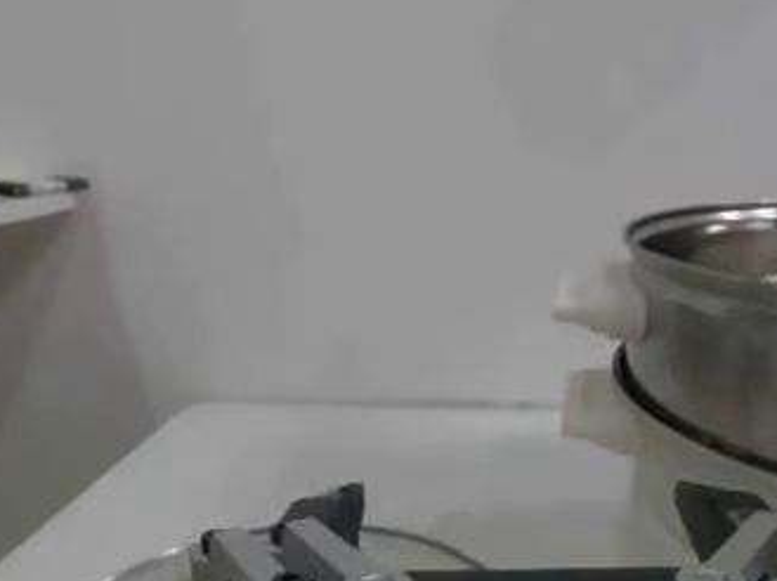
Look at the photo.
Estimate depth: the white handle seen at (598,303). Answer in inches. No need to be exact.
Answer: about 14 inches
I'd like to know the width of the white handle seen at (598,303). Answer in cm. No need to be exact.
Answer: about 4 centimeters
